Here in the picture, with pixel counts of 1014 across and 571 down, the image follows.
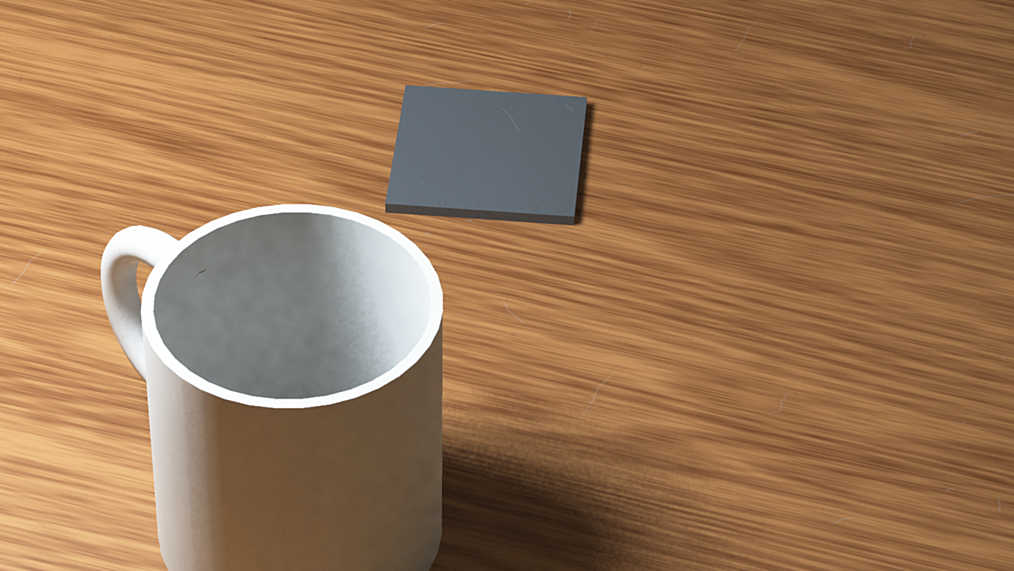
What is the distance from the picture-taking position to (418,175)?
1053 millimetres

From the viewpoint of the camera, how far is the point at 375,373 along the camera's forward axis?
0.949 metres

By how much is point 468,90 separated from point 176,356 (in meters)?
0.195

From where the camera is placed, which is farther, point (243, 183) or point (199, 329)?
point (243, 183)

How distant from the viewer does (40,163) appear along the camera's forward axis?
1.061m

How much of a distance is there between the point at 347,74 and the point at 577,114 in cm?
7.7

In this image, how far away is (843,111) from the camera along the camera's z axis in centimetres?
108.6

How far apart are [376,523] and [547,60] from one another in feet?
0.813

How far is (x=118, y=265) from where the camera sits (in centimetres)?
93.8

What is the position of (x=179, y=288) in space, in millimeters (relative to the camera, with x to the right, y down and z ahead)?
(-87, 1, 912)

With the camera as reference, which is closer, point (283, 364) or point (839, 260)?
point (283, 364)

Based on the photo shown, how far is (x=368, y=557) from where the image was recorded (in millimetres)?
907

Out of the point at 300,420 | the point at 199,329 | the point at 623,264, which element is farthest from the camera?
the point at 623,264

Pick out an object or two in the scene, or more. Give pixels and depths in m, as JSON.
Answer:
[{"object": "tile", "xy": [487, 155], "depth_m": 1.061}]

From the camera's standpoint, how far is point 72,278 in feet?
3.351

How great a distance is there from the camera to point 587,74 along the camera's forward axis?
3.600 feet

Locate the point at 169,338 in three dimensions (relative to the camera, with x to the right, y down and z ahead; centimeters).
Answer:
(-9.0, 1.4, 91.5)

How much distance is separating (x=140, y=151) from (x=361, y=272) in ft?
0.532
